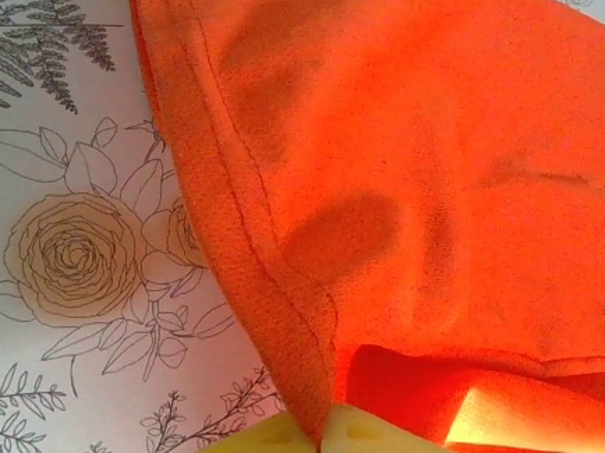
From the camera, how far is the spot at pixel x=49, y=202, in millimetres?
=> 163 millimetres.
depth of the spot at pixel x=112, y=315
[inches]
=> 6.5 inches.
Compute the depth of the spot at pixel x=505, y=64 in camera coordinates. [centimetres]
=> 25.5 centimetres.
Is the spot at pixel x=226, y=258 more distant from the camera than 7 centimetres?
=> Yes.
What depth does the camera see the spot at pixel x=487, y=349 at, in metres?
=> 0.204 metres.
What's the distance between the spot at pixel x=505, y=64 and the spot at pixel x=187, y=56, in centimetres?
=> 15.7 centimetres.
